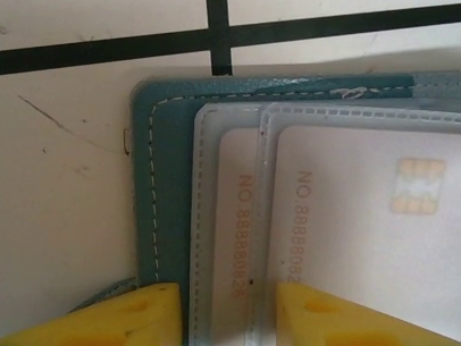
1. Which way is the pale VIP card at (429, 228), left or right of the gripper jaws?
Right
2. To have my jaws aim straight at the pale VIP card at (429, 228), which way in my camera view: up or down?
Up
